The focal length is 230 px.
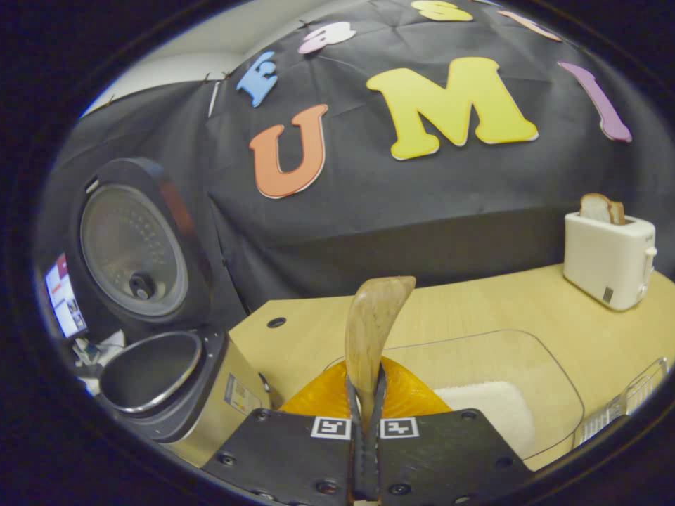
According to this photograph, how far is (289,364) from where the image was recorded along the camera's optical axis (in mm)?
358

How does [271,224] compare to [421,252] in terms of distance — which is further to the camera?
[271,224]

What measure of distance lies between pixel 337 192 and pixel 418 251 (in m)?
0.271

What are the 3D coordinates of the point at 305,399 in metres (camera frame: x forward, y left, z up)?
(0.084, 0.017, -0.074)

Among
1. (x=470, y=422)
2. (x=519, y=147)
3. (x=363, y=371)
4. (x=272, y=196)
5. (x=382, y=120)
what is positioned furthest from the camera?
(x=272, y=196)

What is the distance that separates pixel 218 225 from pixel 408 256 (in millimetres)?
777

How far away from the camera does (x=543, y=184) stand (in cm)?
33.2

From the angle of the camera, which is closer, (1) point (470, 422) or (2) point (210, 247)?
(1) point (470, 422)

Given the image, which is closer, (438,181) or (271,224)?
(438,181)

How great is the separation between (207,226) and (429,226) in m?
0.871

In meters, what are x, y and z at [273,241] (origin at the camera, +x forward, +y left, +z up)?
(0.752, 0.215, 0.047)

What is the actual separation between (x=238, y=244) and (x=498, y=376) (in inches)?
36.37

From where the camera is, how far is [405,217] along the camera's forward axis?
1.724ft

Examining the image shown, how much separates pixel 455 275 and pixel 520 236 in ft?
0.655

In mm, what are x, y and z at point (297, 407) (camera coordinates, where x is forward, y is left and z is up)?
(77, 20, -75)

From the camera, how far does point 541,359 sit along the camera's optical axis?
0.592 feet

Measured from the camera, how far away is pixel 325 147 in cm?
58.8

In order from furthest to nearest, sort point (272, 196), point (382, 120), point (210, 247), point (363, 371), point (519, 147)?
point (210, 247) > point (272, 196) > point (382, 120) > point (519, 147) > point (363, 371)

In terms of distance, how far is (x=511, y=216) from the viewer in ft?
1.317

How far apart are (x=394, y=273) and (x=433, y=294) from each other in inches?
5.87

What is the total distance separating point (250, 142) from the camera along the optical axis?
0.726 meters

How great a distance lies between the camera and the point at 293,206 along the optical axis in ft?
2.239

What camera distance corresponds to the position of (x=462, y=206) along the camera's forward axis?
45.2 cm
